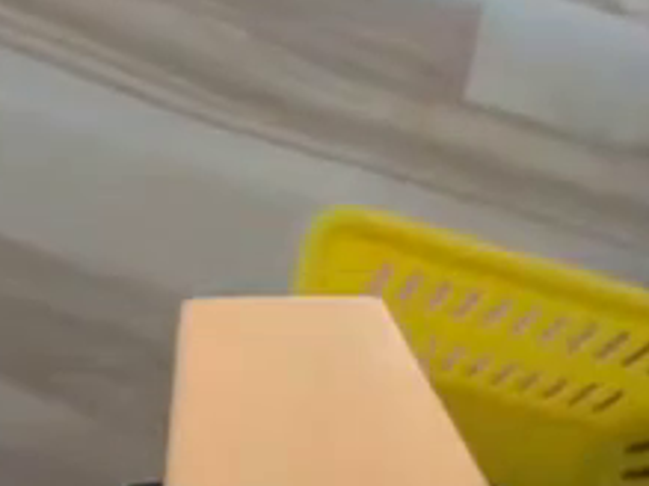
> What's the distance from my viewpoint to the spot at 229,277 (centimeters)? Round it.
about 26cm
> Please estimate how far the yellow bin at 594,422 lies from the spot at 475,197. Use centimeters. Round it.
about 7cm
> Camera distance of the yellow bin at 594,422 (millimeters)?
about 260mm
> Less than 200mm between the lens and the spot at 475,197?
no
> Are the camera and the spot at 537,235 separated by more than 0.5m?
no
